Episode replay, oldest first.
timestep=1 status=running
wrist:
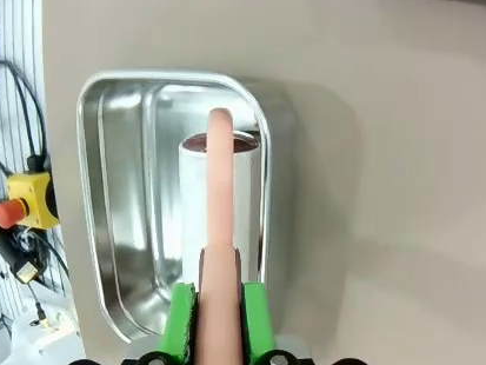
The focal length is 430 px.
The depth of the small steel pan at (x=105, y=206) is 27 centimetres.
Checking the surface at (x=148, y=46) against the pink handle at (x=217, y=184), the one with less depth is the pink handle at (x=217, y=184).
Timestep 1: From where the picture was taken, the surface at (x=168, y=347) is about 11 centimetres away.
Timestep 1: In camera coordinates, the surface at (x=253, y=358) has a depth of 11 centimetres.
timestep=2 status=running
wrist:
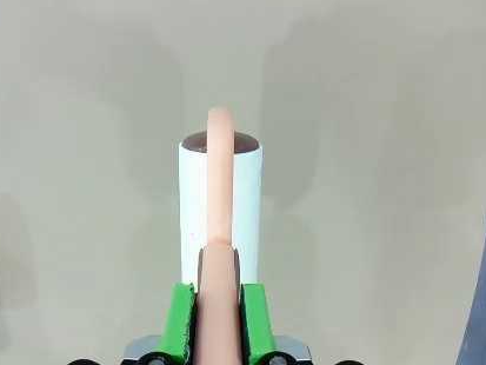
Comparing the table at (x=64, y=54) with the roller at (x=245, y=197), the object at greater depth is the table.
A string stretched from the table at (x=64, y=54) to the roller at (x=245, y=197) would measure 25 centimetres.
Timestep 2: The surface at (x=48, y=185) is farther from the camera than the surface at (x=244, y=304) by 25 centimetres.
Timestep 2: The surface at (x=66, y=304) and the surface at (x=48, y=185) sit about 13 centimetres from each other.
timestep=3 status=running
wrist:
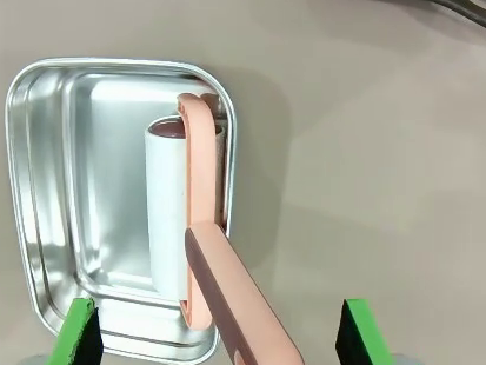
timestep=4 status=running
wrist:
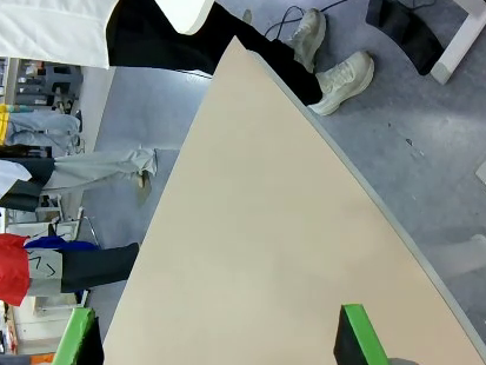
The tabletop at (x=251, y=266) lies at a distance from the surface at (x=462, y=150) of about 88 centimetres.
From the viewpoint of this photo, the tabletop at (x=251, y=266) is 48 centimetres away.
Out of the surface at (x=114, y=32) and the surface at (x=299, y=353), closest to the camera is the surface at (x=299, y=353).
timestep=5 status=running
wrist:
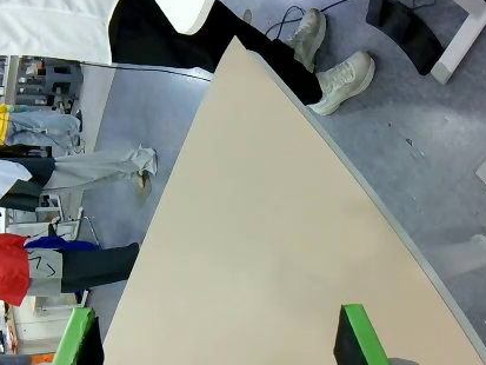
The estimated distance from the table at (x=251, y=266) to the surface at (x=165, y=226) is 22 centimetres.
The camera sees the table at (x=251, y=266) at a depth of 48 centimetres.
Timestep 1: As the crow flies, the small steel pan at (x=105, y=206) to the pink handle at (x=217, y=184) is 13 centimetres.
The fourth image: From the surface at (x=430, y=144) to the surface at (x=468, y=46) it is 31 centimetres.
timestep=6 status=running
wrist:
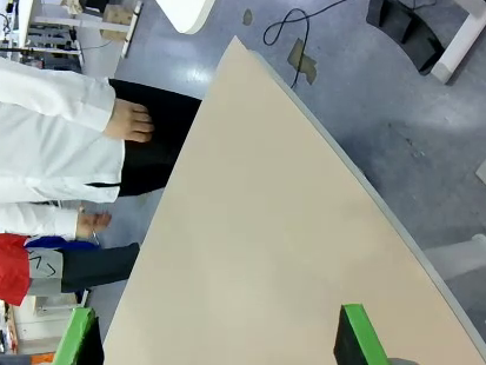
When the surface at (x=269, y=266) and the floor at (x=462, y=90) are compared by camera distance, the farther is the floor at (x=462, y=90).
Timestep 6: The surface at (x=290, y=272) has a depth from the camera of 42 centimetres.
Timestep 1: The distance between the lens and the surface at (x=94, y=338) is 41 centimetres.
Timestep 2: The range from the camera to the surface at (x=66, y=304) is 40 centimetres.
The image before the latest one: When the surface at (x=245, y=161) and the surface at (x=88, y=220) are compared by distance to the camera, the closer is the surface at (x=245, y=161).
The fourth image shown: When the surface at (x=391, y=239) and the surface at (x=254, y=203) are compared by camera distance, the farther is the surface at (x=254, y=203).
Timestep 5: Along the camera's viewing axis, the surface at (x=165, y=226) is 66 centimetres out.
